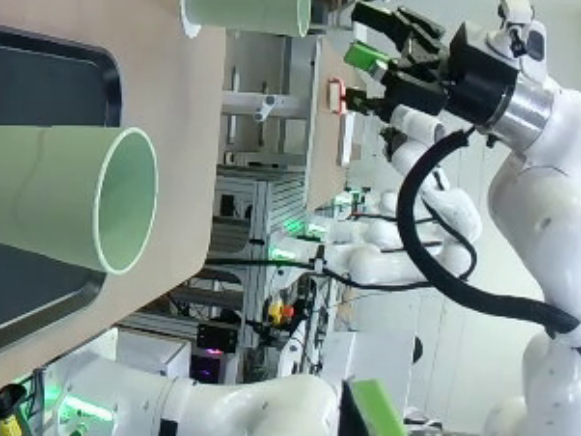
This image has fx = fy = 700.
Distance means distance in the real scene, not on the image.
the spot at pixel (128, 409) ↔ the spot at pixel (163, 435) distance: 0.06 m
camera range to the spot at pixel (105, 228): 0.43 m
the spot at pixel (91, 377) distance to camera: 0.99 m
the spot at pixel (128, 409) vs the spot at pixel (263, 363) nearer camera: the spot at pixel (128, 409)
